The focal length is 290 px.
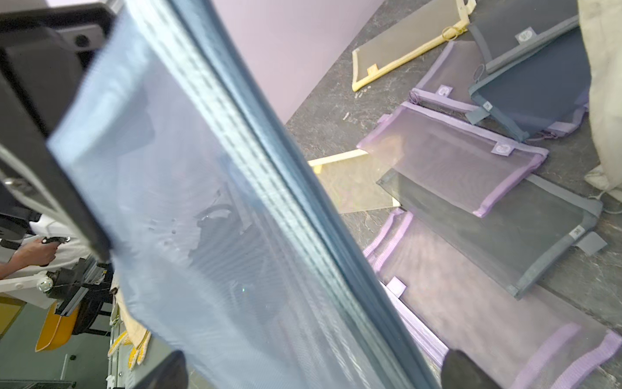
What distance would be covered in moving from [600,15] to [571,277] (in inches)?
8.59

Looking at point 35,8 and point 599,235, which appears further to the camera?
point 599,235

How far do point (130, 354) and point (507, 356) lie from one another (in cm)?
78.7

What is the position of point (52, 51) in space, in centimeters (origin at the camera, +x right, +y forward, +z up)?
(-10.5, 12.1, 5.4)

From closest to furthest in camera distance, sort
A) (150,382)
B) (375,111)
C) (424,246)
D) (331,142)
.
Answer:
(150,382) < (424,246) < (375,111) < (331,142)

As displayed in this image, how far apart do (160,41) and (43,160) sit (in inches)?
2.97

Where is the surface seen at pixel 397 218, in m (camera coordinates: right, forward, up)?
(0.123, 0.415, -0.033)

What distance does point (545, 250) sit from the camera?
0.969 ft

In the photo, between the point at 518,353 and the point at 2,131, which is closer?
the point at 2,131

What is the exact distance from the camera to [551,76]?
0.352 meters

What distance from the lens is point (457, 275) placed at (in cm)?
33.6

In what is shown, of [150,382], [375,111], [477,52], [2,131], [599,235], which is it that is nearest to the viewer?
[150,382]

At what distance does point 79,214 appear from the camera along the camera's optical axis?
0.108 meters

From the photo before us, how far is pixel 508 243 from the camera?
0.317 m

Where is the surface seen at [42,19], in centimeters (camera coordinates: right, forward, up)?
(-11.8, 13.1, 7.1)

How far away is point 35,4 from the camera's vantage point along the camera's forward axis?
0.133 m

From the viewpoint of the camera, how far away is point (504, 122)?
35.7 centimetres

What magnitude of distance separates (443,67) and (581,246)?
0.307m

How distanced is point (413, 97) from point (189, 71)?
47.8 cm

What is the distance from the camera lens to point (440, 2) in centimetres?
54.1

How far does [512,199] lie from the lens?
0.331 meters

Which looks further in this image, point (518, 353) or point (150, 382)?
point (518, 353)

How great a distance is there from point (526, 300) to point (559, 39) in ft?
1.004
